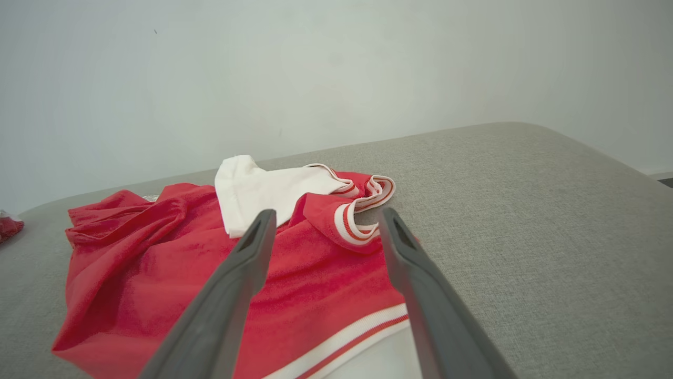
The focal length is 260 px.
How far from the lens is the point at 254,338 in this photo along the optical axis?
6.86 inches

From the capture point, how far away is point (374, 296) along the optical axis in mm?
179

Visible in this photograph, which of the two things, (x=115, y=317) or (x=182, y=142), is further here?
(x=182, y=142)

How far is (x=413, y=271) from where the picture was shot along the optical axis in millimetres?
80

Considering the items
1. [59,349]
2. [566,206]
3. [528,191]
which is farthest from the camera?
[528,191]

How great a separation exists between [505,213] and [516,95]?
46.5 centimetres

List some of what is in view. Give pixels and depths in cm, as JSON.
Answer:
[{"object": "folded-over white panel", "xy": [263, 192], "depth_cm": 25.4}]

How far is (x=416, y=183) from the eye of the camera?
0.953ft

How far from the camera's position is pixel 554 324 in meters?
0.152

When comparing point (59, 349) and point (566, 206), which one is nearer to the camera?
point (59, 349)

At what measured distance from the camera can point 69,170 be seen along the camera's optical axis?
64.7 cm

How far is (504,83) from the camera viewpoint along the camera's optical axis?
1.750ft

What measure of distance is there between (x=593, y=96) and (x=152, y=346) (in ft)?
2.807

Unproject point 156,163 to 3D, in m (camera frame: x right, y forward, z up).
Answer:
(-0.452, 0.637, 0.115)

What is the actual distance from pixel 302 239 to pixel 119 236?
206 millimetres

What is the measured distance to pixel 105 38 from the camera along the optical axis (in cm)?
49.7

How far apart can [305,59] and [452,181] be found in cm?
40.9

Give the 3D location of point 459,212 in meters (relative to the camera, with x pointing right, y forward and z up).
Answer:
(0.116, 0.241, -0.003)
